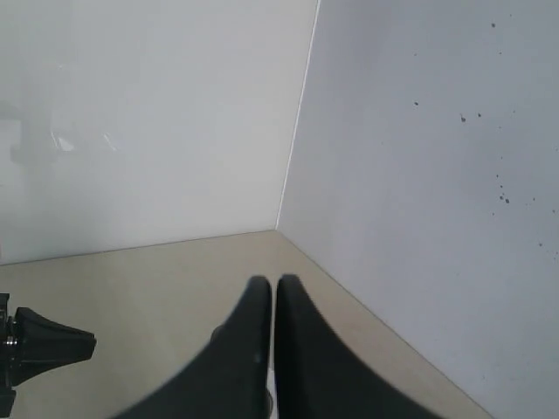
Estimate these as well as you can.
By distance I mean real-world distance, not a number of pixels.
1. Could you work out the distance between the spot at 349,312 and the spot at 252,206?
About 0.359m
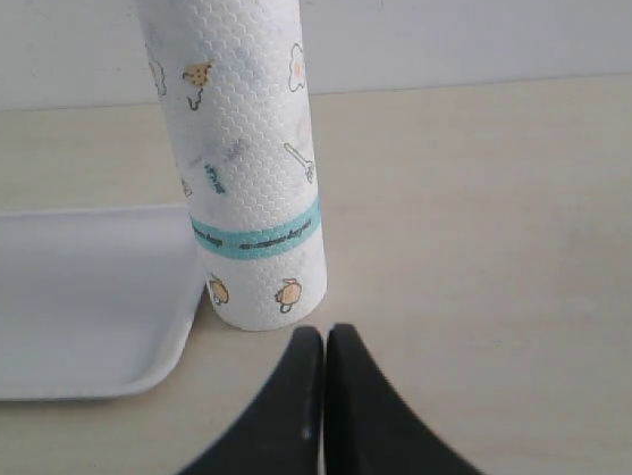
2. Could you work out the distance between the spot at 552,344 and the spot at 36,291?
About 0.358m
